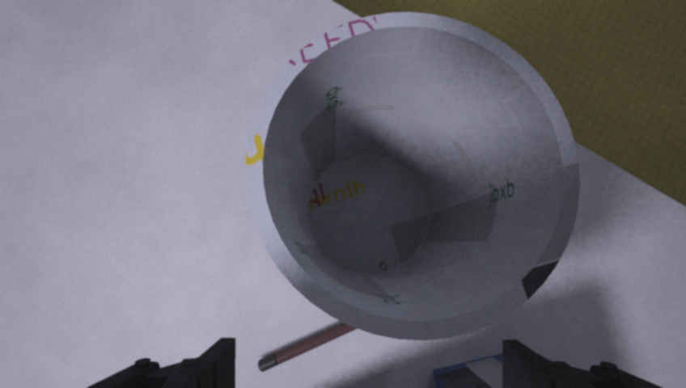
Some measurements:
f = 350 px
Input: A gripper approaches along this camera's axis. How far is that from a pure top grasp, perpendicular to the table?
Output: approximately 10°
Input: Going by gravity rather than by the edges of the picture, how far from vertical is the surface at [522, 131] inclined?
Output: approximately 1°
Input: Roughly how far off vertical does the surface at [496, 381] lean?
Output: approximately 0°
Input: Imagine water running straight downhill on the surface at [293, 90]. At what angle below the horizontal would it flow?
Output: approximately 89°
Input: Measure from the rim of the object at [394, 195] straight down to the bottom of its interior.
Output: approximately 4.9 in
